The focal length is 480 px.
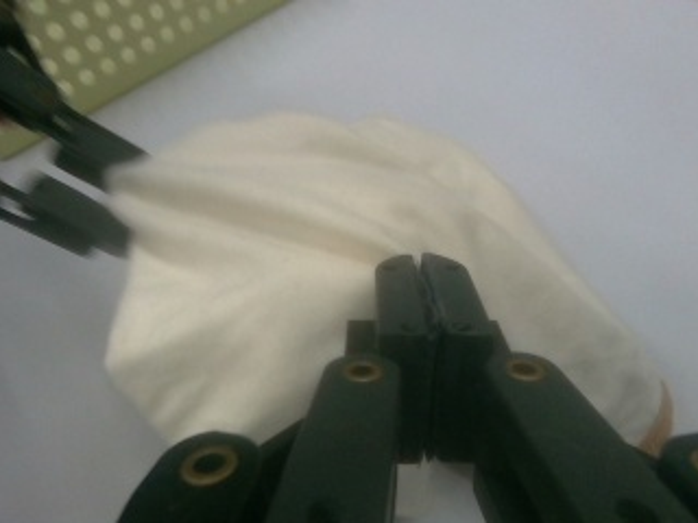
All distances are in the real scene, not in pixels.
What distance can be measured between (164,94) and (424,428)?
31.6cm

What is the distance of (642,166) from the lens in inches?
9.07

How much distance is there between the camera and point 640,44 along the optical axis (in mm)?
284

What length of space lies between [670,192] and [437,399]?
0.675ft

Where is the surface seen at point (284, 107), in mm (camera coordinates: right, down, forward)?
(-40, -96, 298)

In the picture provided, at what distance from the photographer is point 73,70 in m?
0.30

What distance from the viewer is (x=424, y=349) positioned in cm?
7.7

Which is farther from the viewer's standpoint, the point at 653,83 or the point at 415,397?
the point at 653,83

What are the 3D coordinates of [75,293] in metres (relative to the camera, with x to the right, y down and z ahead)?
(-0.135, 0.016, 0.240)

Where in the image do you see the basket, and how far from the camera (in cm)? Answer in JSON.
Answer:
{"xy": [129, 42], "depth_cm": 31.5}

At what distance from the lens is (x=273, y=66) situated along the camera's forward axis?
32.7 centimetres

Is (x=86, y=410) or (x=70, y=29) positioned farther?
(x=70, y=29)

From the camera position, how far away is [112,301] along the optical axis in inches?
9.19

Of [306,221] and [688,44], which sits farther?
[688,44]

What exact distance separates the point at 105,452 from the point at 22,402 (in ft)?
0.17

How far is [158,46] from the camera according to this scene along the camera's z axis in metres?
0.33

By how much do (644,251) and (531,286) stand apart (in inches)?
3.45

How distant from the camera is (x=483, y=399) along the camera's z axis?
7.0cm

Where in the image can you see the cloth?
(273, 295)
